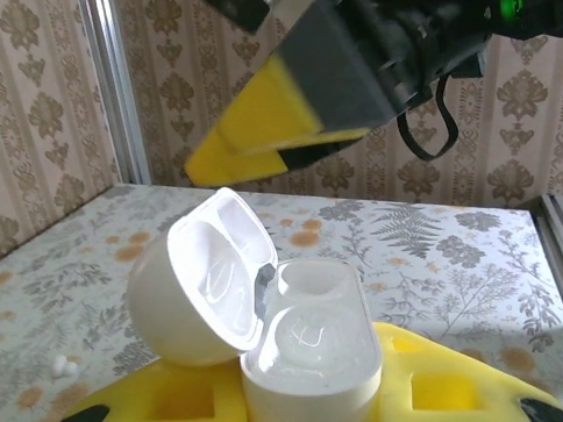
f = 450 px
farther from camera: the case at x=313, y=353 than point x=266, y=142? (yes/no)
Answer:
No
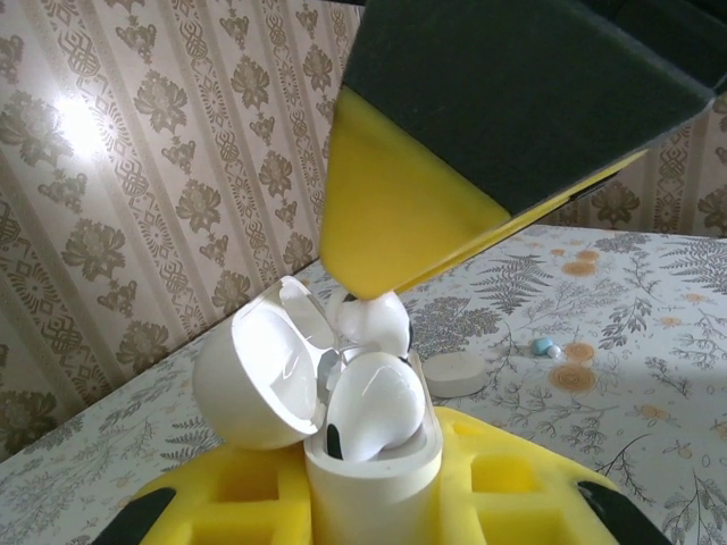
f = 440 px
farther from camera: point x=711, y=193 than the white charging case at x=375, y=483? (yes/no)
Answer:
Yes
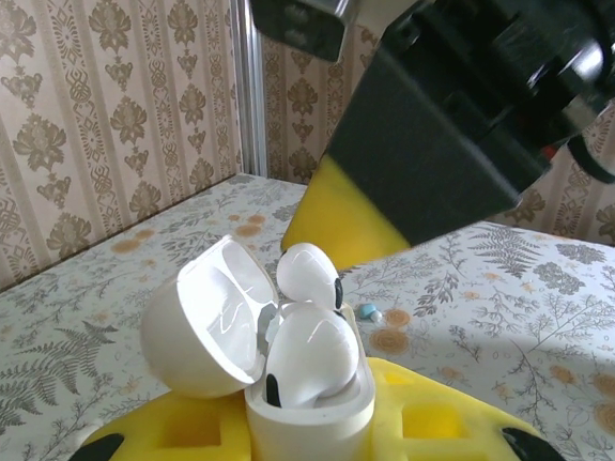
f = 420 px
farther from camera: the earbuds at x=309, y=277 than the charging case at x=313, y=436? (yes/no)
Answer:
Yes
